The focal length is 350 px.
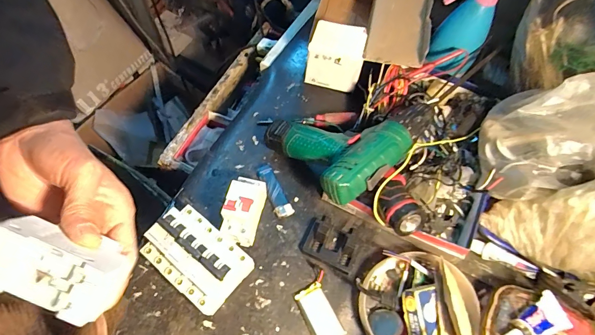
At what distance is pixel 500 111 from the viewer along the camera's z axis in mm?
449

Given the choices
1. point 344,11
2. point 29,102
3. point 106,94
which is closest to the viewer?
point 29,102

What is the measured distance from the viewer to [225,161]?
1.722 feet

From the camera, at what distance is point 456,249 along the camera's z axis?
43.2 centimetres

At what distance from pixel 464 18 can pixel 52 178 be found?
564 millimetres

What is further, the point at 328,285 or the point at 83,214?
the point at 328,285

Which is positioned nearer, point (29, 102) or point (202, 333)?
point (29, 102)

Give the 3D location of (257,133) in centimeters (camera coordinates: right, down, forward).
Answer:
(-6.3, -5.3, 54.8)

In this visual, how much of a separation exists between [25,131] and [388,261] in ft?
1.33

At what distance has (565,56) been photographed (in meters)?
0.44

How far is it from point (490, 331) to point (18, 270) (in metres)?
0.44

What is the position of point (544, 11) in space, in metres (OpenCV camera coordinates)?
(0.299, -0.188, 0.424)

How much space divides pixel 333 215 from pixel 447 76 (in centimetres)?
29.4

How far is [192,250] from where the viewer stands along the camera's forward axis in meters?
0.39

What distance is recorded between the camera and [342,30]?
0.49 m

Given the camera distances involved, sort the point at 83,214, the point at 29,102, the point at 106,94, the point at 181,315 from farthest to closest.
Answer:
the point at 106,94 > the point at 181,315 > the point at 29,102 > the point at 83,214

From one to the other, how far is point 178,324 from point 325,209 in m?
0.23

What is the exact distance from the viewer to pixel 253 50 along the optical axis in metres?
0.71

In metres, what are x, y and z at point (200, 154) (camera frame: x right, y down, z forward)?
(-0.173, -0.023, 0.623)

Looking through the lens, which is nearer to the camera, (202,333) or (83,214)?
(83,214)

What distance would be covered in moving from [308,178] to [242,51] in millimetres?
339

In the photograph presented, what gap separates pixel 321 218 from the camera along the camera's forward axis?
48.3 centimetres

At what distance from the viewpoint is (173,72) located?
1.17 metres
